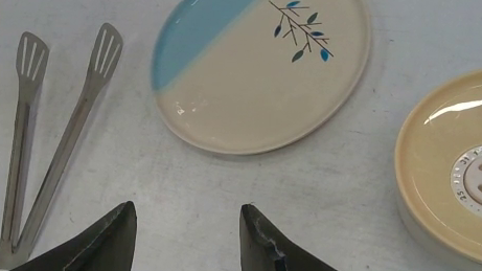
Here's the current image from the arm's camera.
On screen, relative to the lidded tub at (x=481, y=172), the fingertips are lower.
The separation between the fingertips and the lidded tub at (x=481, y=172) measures 6.9 inches.
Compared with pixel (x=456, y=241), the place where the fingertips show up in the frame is higher.
